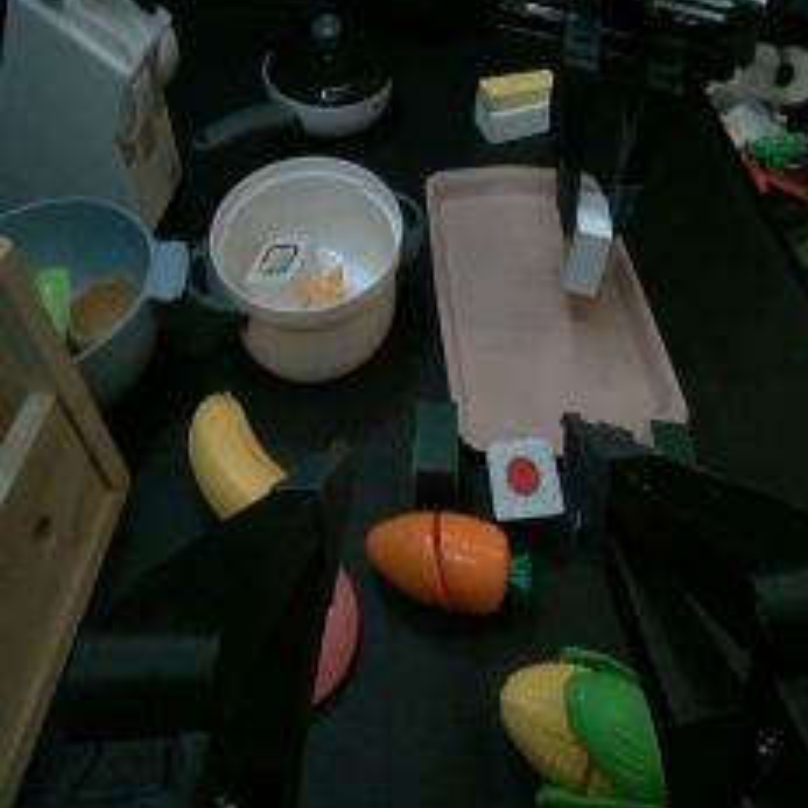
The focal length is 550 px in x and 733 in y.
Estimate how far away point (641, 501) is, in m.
0.080
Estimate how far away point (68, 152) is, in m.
0.393
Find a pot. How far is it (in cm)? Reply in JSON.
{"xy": [348, 211], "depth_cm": 40.7}
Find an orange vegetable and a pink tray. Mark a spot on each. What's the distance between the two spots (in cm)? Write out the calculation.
Orange vegetable: at (445, 561), depth ≈ 27.5 cm
Pink tray: at (522, 351), depth ≈ 40.5 cm
Offset in the image plane ≈ 9.9 cm
Depth offset = 40.5 - 27.5 = 13.0 cm
Straight-line distance = sqrt(offset in the image plane^2 + depth offset^2) = sqrt(9.9^2 + 13.0^2) = 16.3 cm
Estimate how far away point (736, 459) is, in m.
0.366
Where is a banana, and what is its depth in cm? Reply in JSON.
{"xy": [232, 470], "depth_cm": 29.8}
